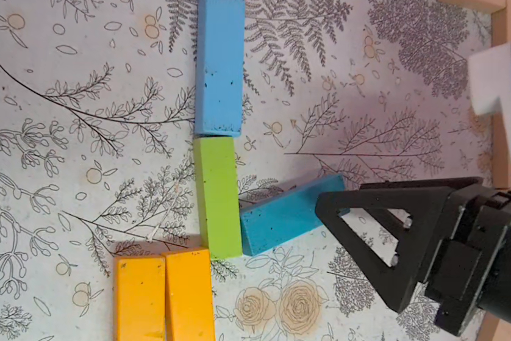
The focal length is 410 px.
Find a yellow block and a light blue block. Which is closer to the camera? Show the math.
Yellow block: at (139, 273), depth ≈ 24.3 cm
Light blue block: at (277, 219), depth ≈ 28.0 cm
Comparison: 24.3 < 28.0
Closer to the camera: yellow block
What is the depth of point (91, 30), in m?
0.242
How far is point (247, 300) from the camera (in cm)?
28.8
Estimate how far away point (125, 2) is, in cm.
25.0
